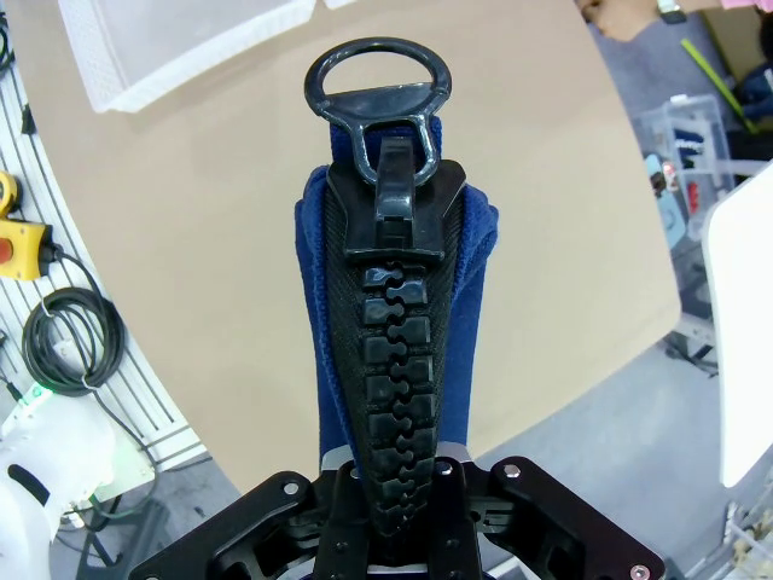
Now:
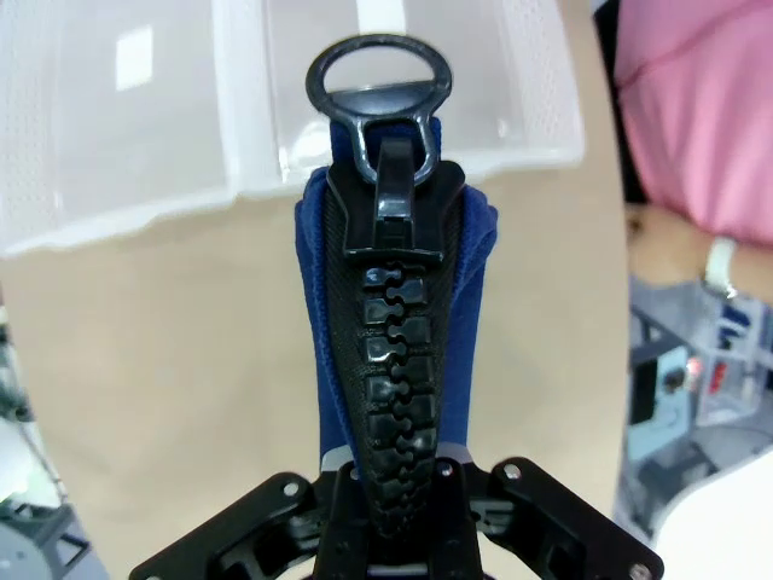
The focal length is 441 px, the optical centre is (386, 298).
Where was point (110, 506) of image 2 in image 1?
[231, 386]
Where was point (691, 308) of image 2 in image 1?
[646, 141]
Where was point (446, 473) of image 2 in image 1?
on the gripper
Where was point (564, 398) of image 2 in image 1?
[586, 123]
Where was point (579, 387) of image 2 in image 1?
[592, 113]
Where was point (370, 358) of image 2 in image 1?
moved
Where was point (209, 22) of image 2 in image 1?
out of view
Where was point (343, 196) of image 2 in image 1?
on the gripper
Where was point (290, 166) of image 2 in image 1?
out of view
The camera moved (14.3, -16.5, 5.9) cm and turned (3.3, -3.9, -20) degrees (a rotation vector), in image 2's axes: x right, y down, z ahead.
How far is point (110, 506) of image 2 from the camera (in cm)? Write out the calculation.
In image 1: (231, 386)
Lens distortion: too large to triangulate
Depth ≈ 37.1 cm
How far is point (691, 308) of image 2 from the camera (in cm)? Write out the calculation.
In image 1: (646, 141)
Lens distortion: too large to triangulate
Depth ≈ 128.6 cm
